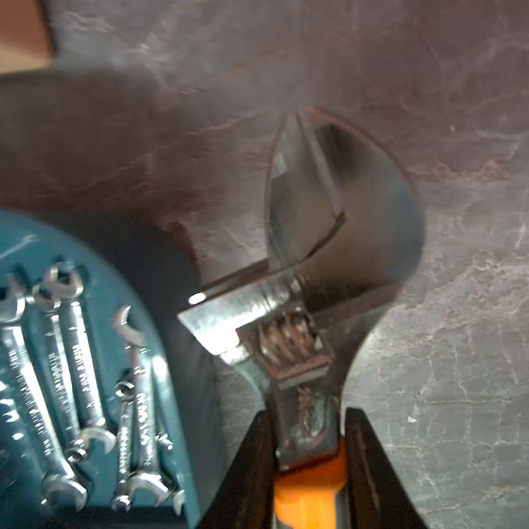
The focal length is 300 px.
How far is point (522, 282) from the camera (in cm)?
16.0
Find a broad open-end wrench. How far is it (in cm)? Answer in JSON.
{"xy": [68, 291], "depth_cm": 16.9}
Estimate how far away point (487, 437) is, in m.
0.190
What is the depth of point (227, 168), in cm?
14.8
